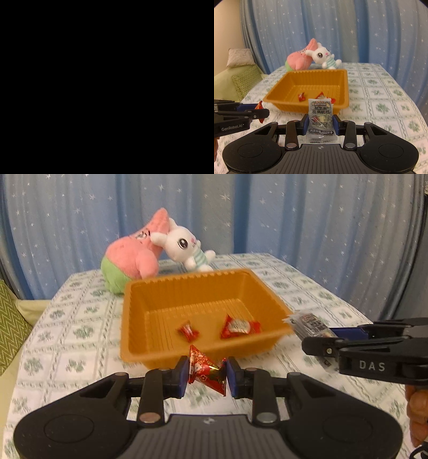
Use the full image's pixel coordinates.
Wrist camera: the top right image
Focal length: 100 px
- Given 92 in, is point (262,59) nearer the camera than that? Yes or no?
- Yes
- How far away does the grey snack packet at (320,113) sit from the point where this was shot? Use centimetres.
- Approximately 14.0 cm
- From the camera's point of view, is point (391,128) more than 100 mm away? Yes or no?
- Yes
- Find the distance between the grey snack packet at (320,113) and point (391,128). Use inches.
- Approximately 9.0 in
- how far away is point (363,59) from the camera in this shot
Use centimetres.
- Approximately 70.6 cm
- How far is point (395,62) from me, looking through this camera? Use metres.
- Approximately 0.605 m
